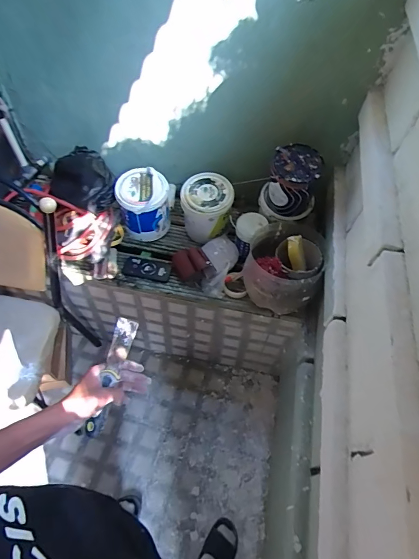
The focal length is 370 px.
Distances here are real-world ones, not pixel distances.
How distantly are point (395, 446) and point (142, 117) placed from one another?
3.696 feet

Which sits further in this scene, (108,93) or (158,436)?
(158,436)

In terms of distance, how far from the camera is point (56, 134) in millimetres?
1288

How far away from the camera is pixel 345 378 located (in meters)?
0.852

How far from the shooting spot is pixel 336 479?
2.468ft

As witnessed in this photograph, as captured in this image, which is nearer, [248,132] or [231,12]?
[231,12]

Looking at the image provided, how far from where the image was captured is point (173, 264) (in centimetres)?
129.0

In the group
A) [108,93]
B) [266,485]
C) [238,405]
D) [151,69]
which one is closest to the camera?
[151,69]

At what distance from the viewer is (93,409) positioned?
54.7cm

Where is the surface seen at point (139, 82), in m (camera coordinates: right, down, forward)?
(-0.208, -0.583, 1.094)

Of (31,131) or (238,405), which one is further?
(238,405)

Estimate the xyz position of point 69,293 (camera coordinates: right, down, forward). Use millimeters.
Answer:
(-513, 53, 1352)

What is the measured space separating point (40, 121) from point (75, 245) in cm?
44.0

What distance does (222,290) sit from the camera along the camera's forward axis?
4.054 feet

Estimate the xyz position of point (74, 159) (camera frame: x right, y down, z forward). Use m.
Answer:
(-0.468, -0.414, 1.272)

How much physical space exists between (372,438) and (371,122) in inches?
32.17

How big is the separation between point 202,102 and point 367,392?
933 mm

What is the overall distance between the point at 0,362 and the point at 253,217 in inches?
35.73

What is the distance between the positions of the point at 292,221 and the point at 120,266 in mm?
607

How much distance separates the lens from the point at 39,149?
131.6 centimetres

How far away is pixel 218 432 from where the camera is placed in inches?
59.54

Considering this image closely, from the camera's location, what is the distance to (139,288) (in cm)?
125.1

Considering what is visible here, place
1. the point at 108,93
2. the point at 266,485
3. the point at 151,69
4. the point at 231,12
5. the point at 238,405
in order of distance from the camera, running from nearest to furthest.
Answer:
the point at 231,12 < the point at 151,69 < the point at 108,93 < the point at 266,485 < the point at 238,405
